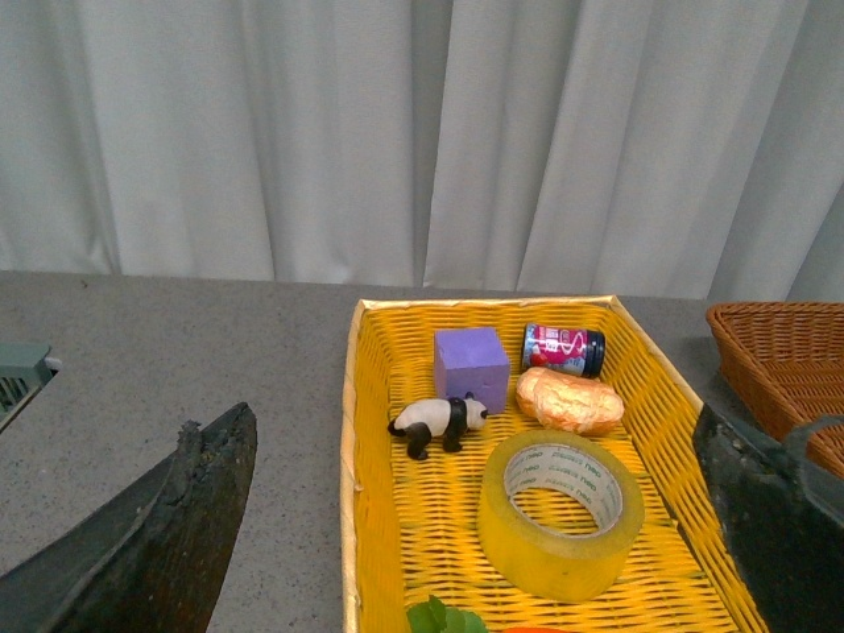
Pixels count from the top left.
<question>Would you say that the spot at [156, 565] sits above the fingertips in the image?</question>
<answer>no</answer>
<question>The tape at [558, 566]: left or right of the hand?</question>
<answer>right</answer>
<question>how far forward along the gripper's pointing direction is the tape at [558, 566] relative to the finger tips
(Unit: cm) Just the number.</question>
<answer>13.1</answer>
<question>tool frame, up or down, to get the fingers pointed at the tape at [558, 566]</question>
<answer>down</answer>
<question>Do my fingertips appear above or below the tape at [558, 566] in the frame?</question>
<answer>above</answer>
